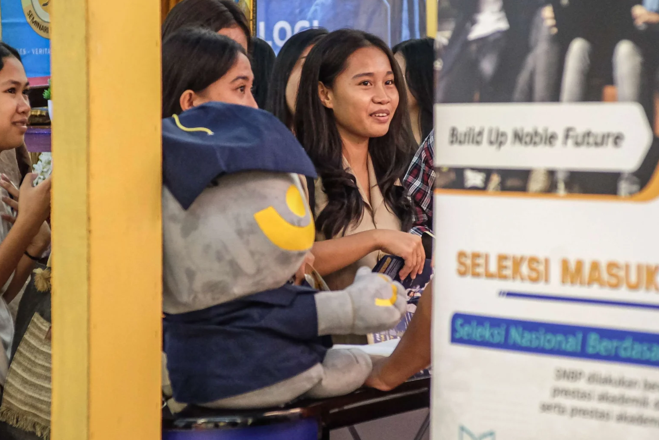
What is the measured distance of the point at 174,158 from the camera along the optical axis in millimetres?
1970

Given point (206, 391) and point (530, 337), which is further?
point (206, 391)

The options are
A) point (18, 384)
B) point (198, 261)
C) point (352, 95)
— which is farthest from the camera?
point (352, 95)

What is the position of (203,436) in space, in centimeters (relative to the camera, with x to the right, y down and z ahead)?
(-26, 44, 200)

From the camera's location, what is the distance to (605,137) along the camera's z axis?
1.34 m

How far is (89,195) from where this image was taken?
1.81 meters

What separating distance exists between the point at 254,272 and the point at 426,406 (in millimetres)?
578

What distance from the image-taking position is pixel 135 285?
1.90 m

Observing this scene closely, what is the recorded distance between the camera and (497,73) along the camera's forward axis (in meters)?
1.45

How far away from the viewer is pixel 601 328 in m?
1.36

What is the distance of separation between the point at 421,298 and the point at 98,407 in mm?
682

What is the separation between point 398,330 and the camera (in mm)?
2840

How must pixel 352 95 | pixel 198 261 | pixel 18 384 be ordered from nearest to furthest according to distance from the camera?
pixel 198 261 < pixel 18 384 < pixel 352 95

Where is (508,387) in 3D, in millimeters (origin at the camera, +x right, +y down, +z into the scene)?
(263, 246, 1449)

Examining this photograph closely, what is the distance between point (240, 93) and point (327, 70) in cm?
60

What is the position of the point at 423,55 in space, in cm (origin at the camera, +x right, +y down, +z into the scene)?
(39, -69, 404)

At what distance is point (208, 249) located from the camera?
201 centimetres

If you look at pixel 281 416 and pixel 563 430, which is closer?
pixel 563 430

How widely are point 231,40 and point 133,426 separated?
3.61 ft

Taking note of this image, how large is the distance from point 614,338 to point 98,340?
980 millimetres

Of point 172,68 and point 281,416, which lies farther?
point 172,68

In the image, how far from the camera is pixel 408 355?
209 centimetres

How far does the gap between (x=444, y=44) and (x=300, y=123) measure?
5.39 ft
